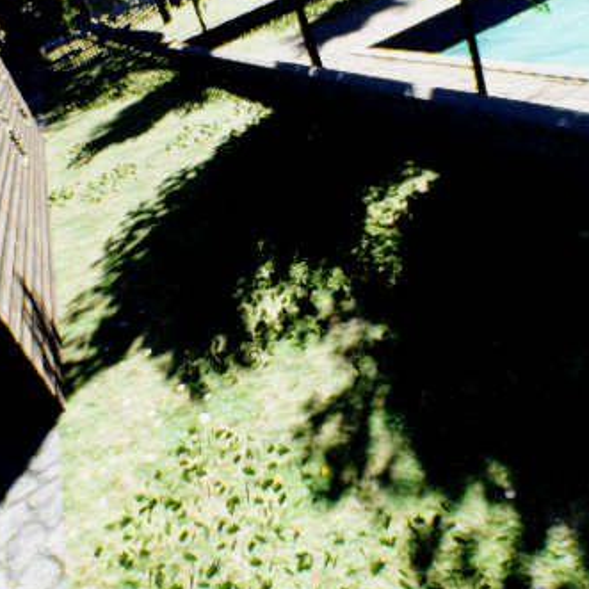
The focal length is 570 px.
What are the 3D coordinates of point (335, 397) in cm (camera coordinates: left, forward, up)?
(-32, 504, -82)

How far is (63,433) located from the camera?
5.82 metres

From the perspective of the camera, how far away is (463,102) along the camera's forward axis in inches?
277

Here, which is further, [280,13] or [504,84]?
[280,13]

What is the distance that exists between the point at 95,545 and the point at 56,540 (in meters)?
0.41

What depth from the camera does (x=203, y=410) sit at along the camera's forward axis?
214 inches

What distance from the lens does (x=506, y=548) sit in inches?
147

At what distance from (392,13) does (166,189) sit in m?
9.98

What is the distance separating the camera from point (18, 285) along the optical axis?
6443 mm

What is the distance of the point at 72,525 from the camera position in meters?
4.88

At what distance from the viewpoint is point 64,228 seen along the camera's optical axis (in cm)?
1053

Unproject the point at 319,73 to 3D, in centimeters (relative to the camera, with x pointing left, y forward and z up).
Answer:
(-46, 1031, 421)

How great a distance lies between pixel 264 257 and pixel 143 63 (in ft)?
72.6

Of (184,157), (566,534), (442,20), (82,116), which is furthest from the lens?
(82,116)

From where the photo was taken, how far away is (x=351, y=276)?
632 centimetres

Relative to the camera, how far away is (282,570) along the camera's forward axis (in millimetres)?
4049

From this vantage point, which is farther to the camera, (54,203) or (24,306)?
(54,203)

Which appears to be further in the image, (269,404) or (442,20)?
(442,20)

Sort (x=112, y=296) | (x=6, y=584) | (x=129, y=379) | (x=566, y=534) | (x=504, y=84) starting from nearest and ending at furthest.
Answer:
(x=566, y=534) < (x=6, y=584) < (x=129, y=379) < (x=112, y=296) < (x=504, y=84)

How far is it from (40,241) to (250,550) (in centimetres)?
660

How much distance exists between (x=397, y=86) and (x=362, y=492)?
6055 millimetres

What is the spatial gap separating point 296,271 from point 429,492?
3173mm

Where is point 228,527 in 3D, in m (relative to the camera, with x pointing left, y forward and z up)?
(0.49, 4.34, -1.60)
